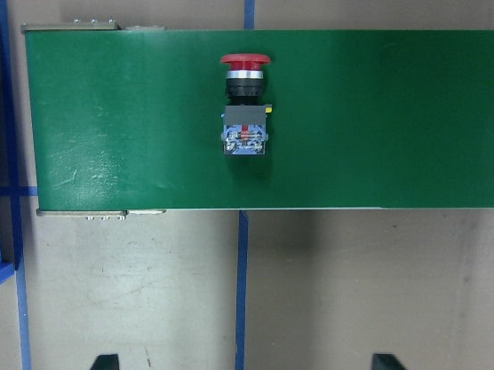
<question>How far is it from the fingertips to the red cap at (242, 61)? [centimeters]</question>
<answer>25.4</answer>
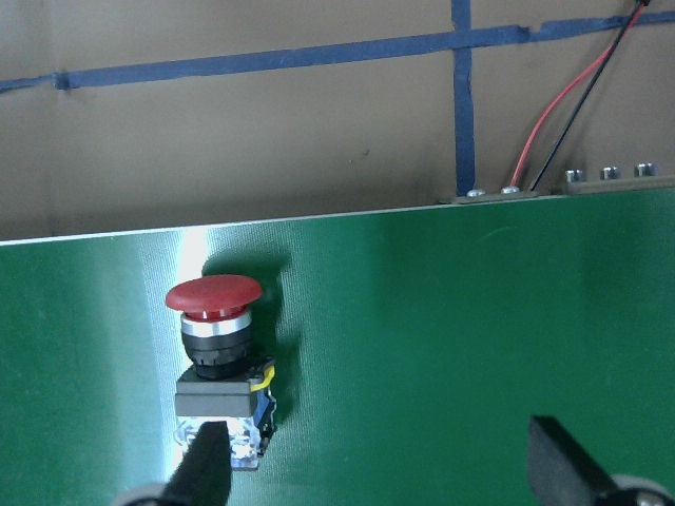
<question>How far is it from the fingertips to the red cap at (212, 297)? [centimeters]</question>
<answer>8.4</answer>
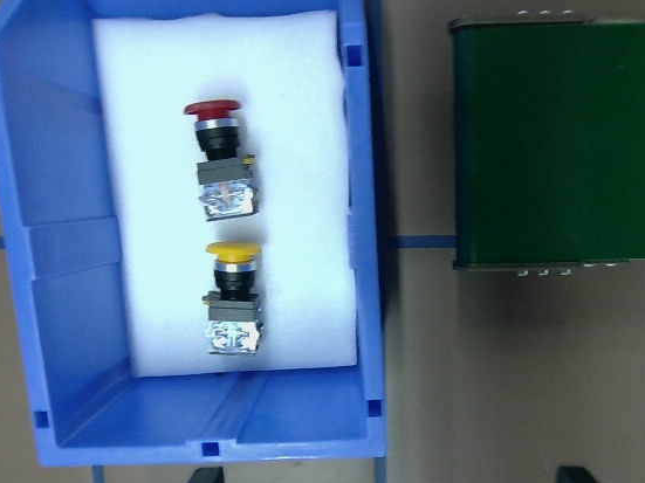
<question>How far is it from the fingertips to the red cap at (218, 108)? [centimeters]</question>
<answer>29.7</answer>
